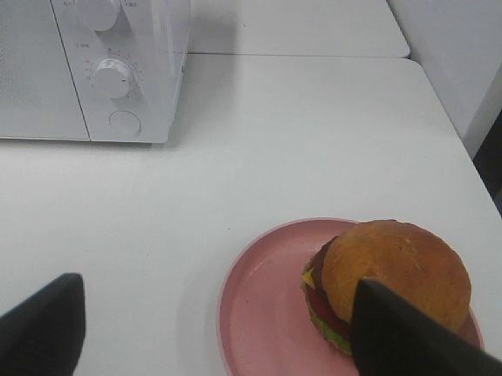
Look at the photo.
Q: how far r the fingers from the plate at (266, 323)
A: 25.4 cm
